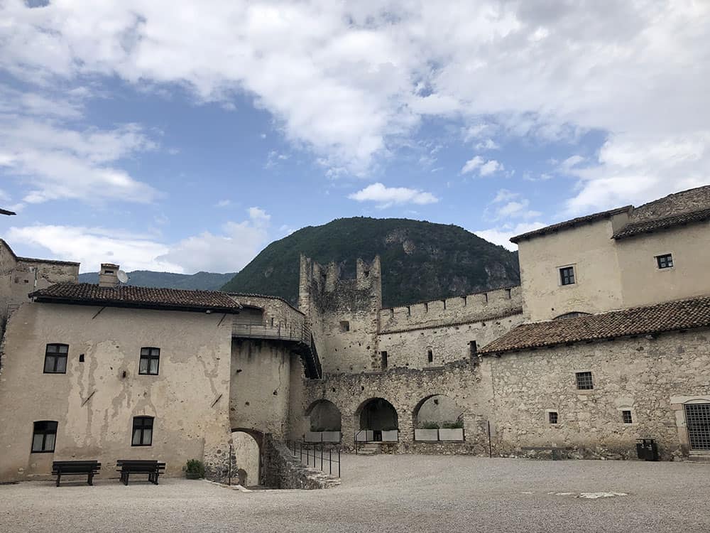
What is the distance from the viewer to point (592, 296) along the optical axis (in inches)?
1037

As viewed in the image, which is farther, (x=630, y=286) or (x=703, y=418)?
(x=630, y=286)

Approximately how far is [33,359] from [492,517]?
2062 cm

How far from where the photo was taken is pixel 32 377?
902 inches

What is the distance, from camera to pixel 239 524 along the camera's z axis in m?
10.1

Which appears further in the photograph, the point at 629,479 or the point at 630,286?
the point at 630,286

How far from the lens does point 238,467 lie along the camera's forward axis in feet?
129

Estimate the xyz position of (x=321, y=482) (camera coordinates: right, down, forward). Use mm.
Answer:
(-1174, 7685, 19578)

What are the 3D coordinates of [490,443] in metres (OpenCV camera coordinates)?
(6.24, 8.13, 25.39)

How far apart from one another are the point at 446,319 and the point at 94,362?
24.5 meters

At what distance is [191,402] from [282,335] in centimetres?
786

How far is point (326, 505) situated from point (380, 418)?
87.2 feet

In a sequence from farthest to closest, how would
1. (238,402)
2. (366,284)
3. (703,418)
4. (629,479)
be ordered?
(366,284) > (238,402) > (703,418) > (629,479)

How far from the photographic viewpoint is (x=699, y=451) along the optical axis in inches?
765

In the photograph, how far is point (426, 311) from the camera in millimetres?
42094

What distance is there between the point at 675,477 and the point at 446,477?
22.6 ft

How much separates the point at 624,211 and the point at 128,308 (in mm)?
23827

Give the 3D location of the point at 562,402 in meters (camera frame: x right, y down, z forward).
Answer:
(8.70, 5.69, 23.06)

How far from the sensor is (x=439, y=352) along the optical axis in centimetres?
4016

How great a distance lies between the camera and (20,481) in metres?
21.5

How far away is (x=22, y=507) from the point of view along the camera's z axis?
518 inches

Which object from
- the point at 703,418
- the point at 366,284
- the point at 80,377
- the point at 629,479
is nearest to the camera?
the point at 629,479

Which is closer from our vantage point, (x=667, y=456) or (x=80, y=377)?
(x=667, y=456)
